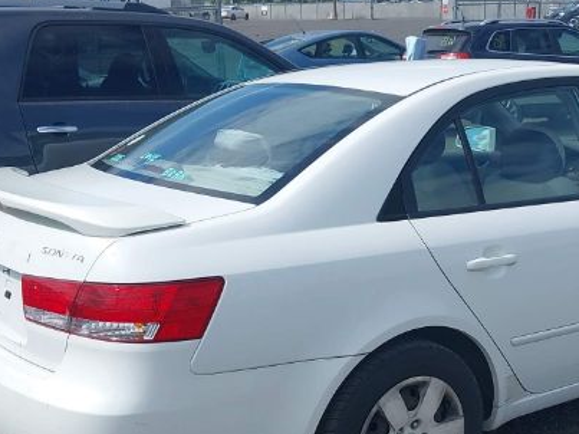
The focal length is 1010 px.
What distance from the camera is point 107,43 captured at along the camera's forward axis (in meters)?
6.79

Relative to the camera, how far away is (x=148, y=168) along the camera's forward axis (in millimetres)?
4058

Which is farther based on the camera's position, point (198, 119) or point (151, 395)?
point (198, 119)

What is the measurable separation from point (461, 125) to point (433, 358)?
0.91 metres

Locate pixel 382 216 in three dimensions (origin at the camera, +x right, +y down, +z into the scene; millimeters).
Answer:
(325, -3, 3498)

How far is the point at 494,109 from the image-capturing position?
12.9 ft

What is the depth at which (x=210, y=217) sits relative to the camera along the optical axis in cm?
331

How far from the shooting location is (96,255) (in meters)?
3.15

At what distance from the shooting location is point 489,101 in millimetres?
3929

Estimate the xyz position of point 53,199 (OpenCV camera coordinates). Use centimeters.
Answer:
(-80, -6, 356)

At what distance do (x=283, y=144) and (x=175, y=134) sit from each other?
713 mm

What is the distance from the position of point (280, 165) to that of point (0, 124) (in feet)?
10.1

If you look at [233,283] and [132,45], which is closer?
[233,283]

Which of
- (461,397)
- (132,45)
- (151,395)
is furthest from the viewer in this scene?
(132,45)

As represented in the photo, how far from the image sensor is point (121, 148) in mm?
4480

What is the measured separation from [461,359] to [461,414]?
205 millimetres

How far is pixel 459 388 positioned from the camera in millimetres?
3583

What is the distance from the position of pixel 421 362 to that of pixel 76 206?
1267 millimetres

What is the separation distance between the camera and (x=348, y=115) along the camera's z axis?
3.80 metres

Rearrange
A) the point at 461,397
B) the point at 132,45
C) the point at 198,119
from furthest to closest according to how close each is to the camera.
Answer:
the point at 132,45
the point at 198,119
the point at 461,397

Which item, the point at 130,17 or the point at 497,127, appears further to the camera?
the point at 130,17

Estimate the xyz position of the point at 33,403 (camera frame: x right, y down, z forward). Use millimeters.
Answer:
(-803, 589, 3239)

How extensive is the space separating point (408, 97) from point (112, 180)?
119 cm
